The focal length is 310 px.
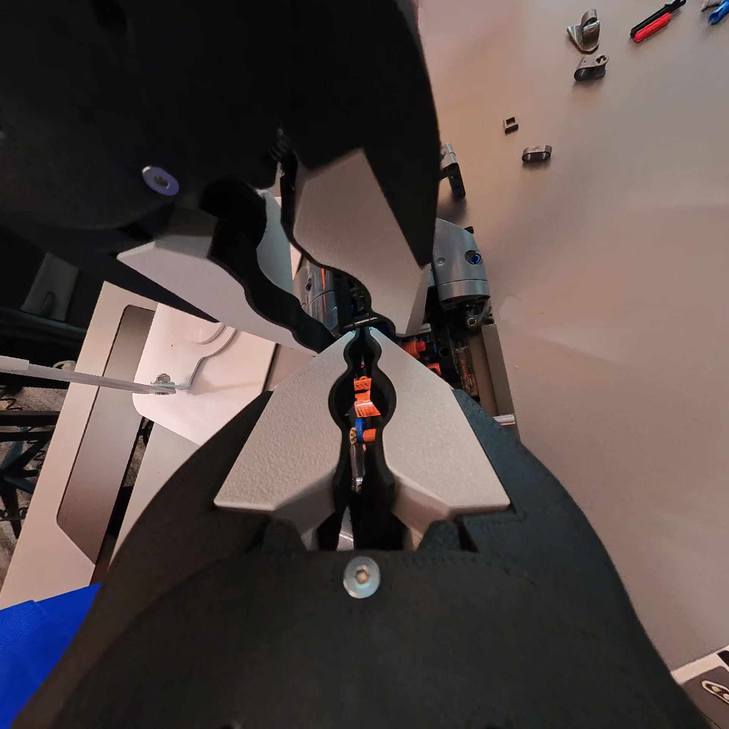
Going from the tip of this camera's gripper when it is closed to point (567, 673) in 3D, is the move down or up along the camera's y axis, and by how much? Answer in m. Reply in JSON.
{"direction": "down", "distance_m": 0.056}

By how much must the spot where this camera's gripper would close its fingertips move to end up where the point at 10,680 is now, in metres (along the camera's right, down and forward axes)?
(-0.210, 0.202, 0.029)

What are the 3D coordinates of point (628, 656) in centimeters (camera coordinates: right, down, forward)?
(3.8, 4.2, 4.4)

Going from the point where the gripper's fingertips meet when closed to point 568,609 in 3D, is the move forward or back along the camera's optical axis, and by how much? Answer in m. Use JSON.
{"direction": "back", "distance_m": 0.106}

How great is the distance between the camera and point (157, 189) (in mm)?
58

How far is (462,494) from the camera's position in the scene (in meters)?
0.066

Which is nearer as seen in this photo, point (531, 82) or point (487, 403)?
point (487, 403)

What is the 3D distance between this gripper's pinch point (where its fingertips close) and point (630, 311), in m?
0.136

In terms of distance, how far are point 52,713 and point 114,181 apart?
0.267ft

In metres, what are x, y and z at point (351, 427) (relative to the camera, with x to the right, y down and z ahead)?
(-0.007, 0.037, 0.179)

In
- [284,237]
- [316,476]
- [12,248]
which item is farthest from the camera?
[12,248]

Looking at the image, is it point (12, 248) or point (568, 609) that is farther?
point (12, 248)

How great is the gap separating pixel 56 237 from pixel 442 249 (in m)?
0.141

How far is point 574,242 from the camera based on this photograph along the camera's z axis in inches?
6.73

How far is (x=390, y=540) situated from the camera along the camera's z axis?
15.0cm

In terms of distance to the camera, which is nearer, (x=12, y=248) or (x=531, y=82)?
(x=531, y=82)

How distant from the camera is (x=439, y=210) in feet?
0.685

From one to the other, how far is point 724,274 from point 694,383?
0.053m

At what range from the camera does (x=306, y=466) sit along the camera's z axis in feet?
0.235

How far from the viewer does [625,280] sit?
0.519 feet

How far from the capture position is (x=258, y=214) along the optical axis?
109 mm

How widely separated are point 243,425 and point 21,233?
6.9 centimetres

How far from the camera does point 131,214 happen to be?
0.208 feet

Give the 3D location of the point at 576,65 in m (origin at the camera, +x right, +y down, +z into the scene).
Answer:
(0.129, -0.182, 0.186)

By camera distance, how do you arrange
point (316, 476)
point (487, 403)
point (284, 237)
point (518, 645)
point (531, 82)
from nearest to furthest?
point (518, 645), point (316, 476), point (284, 237), point (487, 403), point (531, 82)

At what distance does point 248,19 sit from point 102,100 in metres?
0.026

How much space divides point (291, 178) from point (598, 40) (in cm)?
24.5
